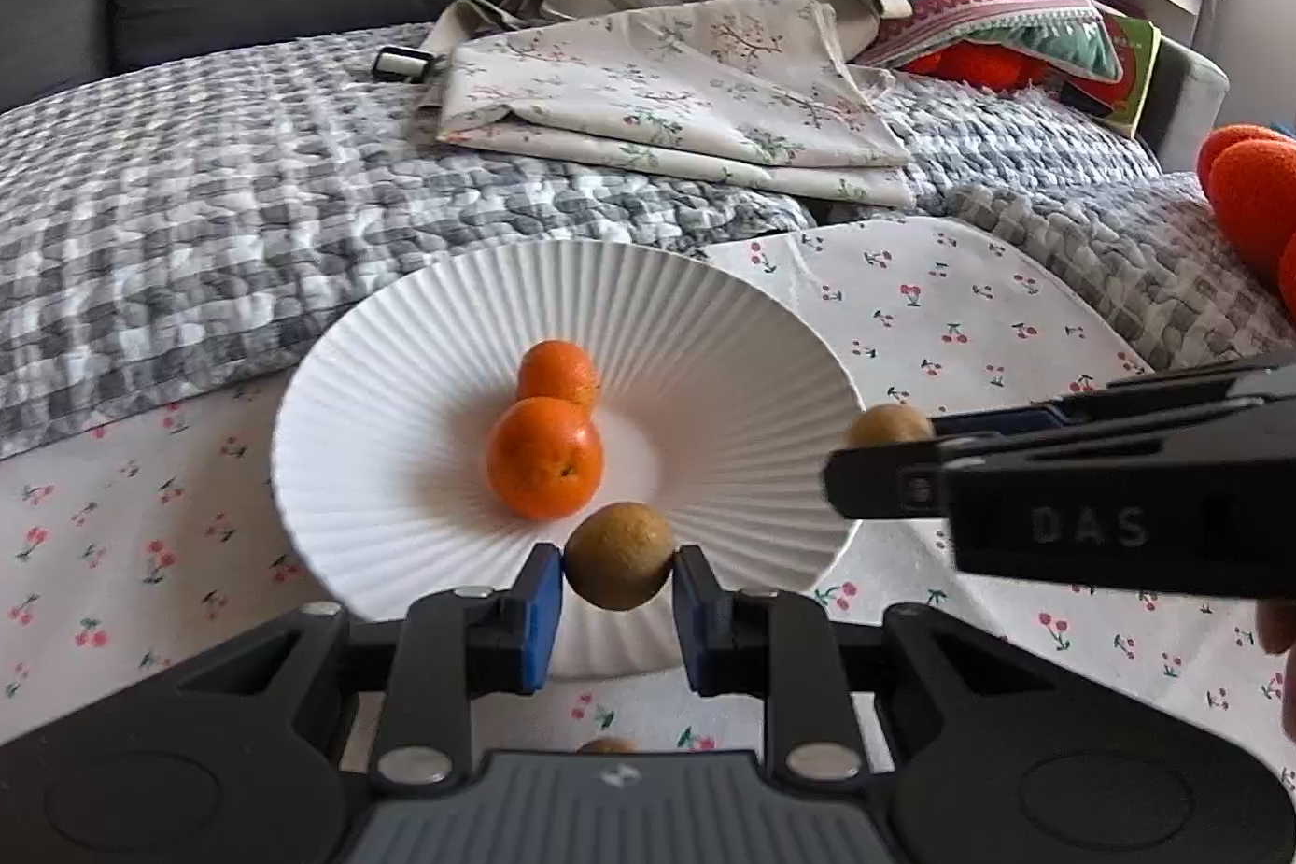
From the camera's view, to reach the brown round fruit at pixel (619, 551), which way must the cherry-print cloth at pixel (44, 580) travel horizontally?
A. left B. right
Answer: B
Is the cherry-print cloth at pixel (44, 580) found to the left or right of the white ribbed plate at pixel (723, 407) in this wrist-cam image?
A. left B. right
Answer: A
Which way, closer to the camera or farther from it, must the brown round fruit at pixel (619, 551) be carried to arrive at the white ribbed plate at pixel (723, 407)?
A. farther B. closer
Answer: A
Is the brown round fruit at pixel (619, 551) wider than 40 mm in width?
A. No B. Yes
Answer: A
To end up at the brown round fruit at pixel (619, 551), does the cherry-print cloth at pixel (44, 580) have to move farther from the camera or closer to it?
A. closer B. farther
Answer: A
On the screen, to get to the brown round fruit at pixel (619, 551), which vertical direction does the white ribbed plate at pixel (723, 407) need to take?
A. down B. up
Answer: A
